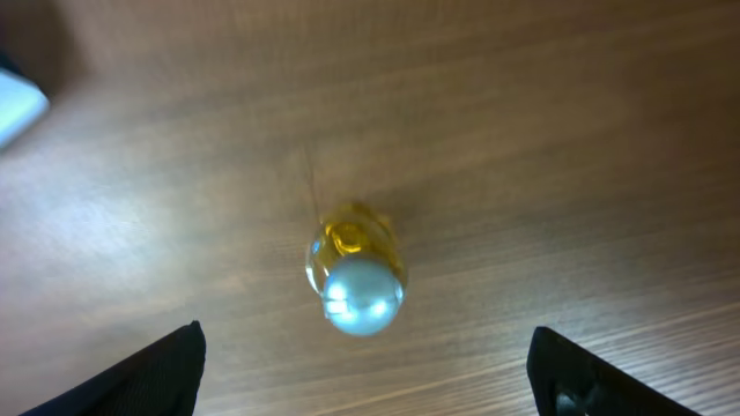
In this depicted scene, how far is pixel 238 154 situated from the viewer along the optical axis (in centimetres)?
30.3

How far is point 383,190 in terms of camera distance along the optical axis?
1.007 ft

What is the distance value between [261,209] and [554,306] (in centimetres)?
25.8

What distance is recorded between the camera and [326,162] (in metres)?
0.30

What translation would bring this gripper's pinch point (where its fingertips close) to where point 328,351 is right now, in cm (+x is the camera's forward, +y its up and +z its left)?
(22.1, -8.7, 3.1)

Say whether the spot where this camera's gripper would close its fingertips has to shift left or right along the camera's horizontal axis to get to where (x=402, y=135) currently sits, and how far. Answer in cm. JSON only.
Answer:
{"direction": "right", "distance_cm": 3.0}

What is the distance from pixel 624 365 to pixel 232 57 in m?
0.42

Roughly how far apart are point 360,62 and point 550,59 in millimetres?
155

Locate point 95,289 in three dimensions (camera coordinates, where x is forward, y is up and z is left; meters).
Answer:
(0.308, -0.068, 0.225)

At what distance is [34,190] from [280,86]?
21.8 centimetres

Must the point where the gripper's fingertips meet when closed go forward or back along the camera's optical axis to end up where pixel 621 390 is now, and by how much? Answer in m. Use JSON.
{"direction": "back", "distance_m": 0.032}

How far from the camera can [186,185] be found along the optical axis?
0.30 meters

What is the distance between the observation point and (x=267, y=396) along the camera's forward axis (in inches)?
12.49

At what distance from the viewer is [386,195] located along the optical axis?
30.7cm

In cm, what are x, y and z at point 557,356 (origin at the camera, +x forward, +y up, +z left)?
(8.1, -3.3, -4.2)

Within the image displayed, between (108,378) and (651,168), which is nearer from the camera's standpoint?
(108,378)

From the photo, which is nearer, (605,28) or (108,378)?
(108,378)

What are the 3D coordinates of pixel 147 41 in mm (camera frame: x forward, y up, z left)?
(296, 133, 174)

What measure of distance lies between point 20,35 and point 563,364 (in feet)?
1.37

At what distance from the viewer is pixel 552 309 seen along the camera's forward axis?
0.32 metres

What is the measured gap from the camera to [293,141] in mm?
303

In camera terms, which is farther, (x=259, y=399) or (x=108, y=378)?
(x=259, y=399)

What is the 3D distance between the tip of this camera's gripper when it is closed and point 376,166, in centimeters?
22.2

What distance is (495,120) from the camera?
1.001ft

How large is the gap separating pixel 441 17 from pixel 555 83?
4.24 inches
